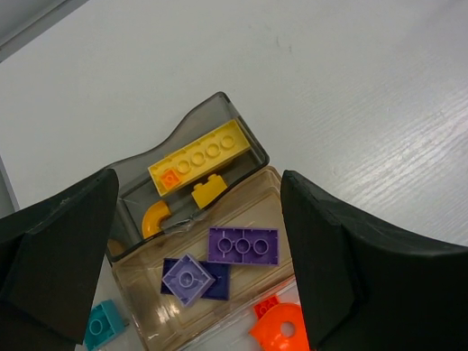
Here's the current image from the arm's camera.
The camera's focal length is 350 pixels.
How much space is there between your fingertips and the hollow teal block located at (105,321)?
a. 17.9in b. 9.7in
b

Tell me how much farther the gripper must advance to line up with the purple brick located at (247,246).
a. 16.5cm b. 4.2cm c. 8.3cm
b

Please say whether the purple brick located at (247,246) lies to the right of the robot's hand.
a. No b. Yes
b

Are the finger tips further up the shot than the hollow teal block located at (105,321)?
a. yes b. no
a

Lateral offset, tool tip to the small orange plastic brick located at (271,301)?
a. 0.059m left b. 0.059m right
b

